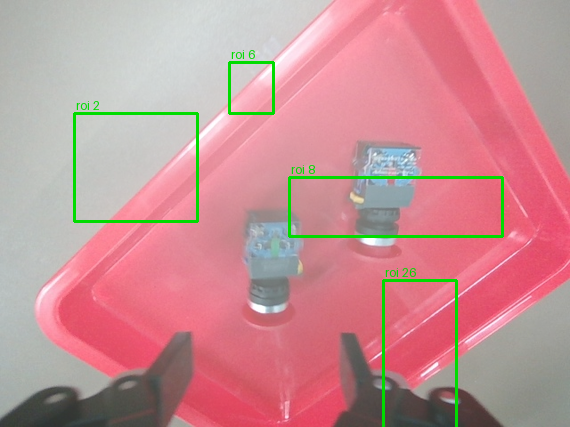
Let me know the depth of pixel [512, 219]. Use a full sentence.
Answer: In camera coordinates, pixel [512, 219] has a depth of 27.1 centimeters.
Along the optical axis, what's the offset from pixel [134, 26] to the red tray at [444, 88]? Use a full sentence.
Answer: Taking pixel [134, 26] as the reference, the red tray at [444, 88] is farther away by 3.0 centimeters.
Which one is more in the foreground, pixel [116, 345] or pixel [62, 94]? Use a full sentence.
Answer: When pixel [116, 345] and pixel [62, 94] are compared by distance to the camera, the closer is pixel [62, 94].
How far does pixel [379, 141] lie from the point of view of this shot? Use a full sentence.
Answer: In camera coordinates, pixel [379, 141] has a depth of 22.9 centimeters.
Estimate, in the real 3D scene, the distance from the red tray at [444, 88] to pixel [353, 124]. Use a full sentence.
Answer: The estimated distance from pixel [353, 124] to the red tray at [444, 88] is 6.5 centimeters.
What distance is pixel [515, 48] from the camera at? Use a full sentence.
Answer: Measured from the camera, pixel [515, 48] is 22.3 centimeters away.
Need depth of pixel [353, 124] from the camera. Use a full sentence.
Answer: The depth of pixel [353, 124] is 22.6 centimeters.
